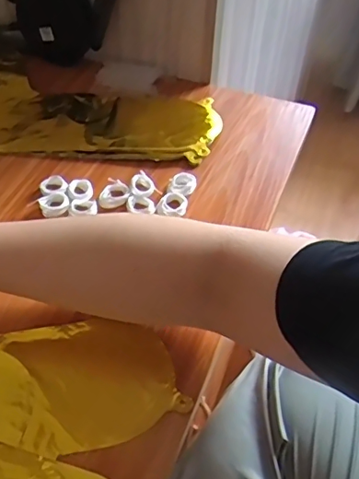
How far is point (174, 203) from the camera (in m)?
0.536
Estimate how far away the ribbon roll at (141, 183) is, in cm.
55.8
